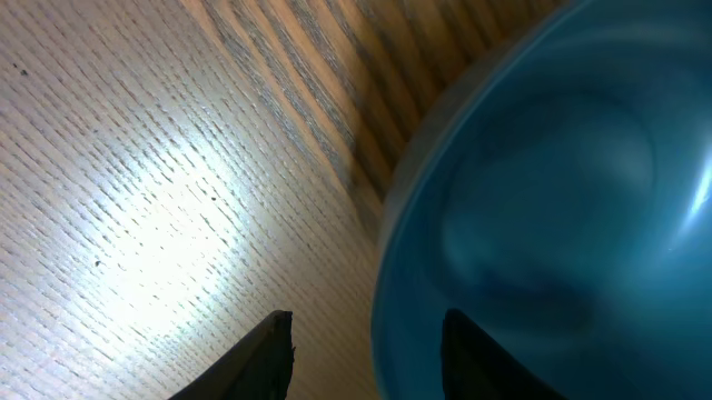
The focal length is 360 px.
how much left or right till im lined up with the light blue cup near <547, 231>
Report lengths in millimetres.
In the left-right direction, the light blue cup near <547, 231> is displaced from the claw by 81 millimetres right.
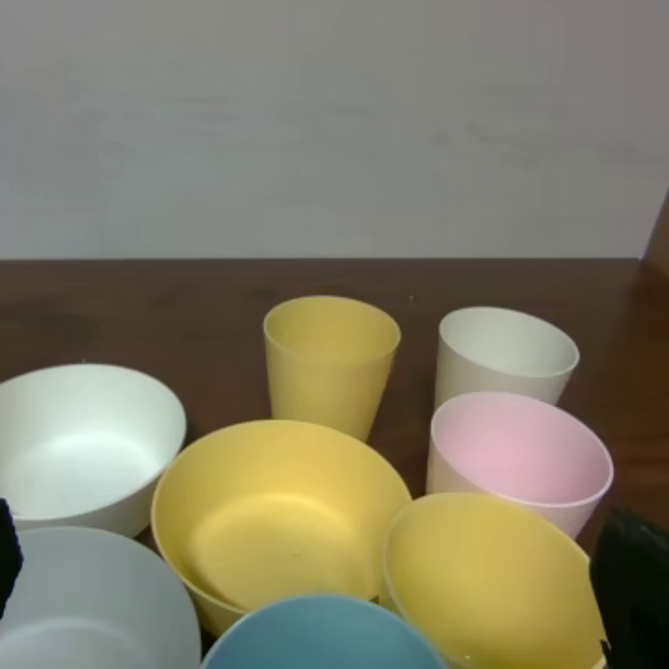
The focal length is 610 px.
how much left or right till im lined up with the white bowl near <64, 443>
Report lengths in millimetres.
In the left-right direction, the white bowl near <64, 443> is displaced from the claw by 139 millimetres left.
